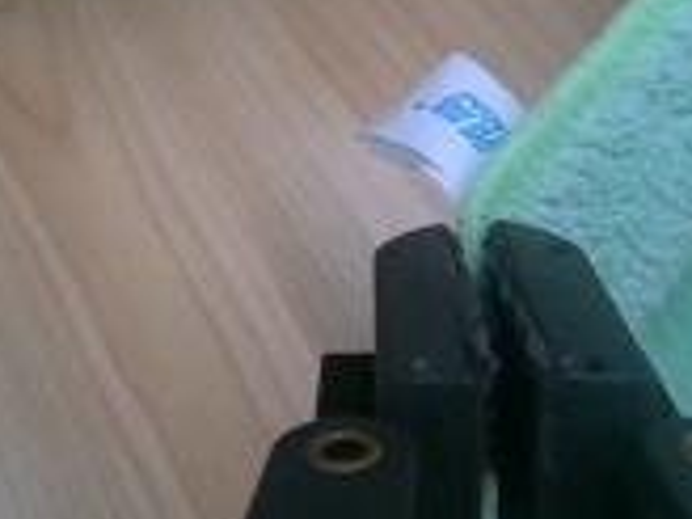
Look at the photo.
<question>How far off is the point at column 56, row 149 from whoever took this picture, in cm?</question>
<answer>That's 19.5 centimetres.</answer>
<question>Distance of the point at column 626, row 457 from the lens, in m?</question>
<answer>Its depth is about 0.074 metres.</answer>
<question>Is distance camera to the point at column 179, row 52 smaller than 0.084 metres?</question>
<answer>No</answer>
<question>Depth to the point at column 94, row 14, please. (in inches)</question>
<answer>Somewhere near 8.3 inches.</answer>
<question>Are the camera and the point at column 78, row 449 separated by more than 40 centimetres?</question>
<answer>No</answer>
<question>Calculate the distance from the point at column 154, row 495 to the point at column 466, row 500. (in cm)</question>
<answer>Just about 9.3 centimetres.</answer>
